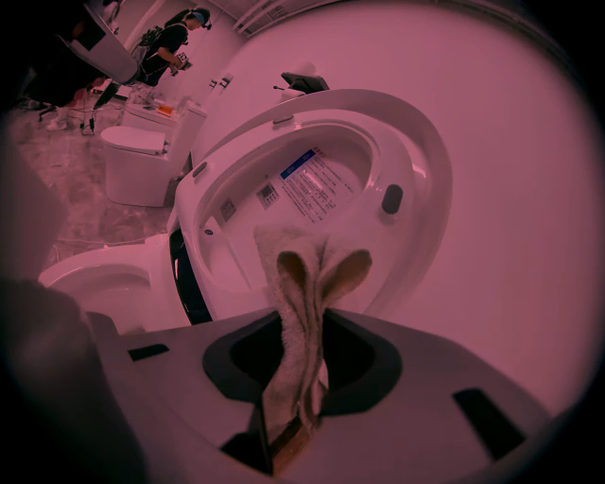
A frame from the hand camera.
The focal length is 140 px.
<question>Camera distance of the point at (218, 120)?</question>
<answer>roughly 947 millimetres</answer>
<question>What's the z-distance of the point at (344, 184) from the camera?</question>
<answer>roughly 217 millimetres</answer>
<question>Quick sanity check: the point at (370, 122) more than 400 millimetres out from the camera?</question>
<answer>nope</answer>
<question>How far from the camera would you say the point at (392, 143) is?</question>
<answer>roughly 163 millimetres</answer>
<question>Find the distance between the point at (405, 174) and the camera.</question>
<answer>roughly 145 millimetres</answer>
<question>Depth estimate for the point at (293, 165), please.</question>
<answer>roughly 255 millimetres</answer>
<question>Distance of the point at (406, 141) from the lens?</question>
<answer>roughly 186 millimetres</answer>
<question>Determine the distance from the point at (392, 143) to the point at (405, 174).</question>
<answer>roughly 62 millimetres</answer>
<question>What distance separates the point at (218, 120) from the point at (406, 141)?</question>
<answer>roughly 1518 millimetres</answer>
